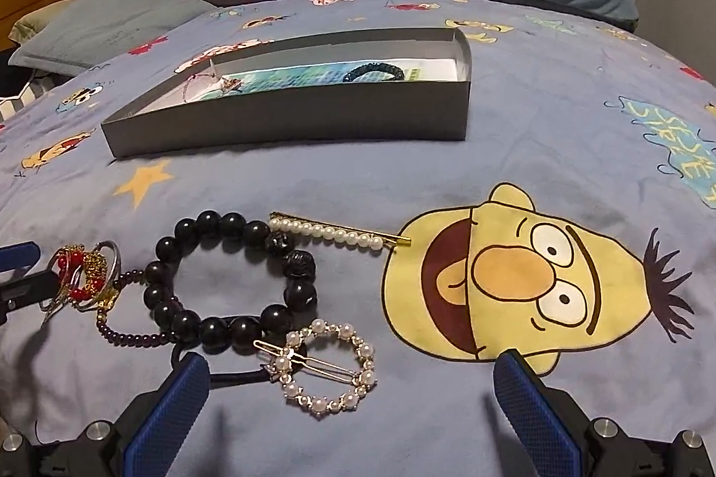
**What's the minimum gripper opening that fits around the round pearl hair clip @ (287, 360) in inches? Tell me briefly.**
Maybe 1.6in.

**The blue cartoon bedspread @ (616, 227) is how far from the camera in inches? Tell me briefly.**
It's 5.4in away.

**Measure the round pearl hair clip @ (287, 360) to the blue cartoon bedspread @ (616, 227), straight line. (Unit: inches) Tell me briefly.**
About 6.6in.

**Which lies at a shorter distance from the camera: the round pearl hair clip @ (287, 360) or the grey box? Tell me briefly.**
Looks like the round pearl hair clip.

